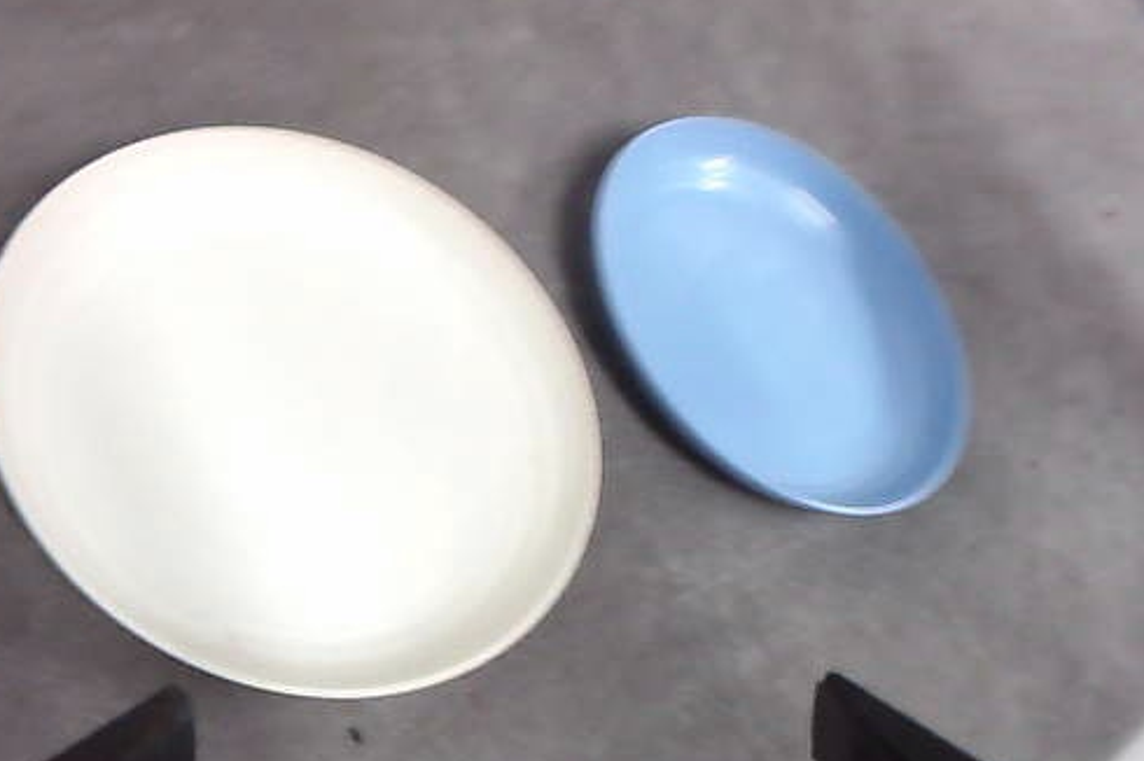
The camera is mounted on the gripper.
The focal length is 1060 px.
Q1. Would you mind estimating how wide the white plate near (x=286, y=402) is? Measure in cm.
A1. 20.1 cm

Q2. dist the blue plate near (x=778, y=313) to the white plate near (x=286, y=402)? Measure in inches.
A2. 9.9 in

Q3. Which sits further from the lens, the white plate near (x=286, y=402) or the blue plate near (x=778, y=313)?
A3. the blue plate

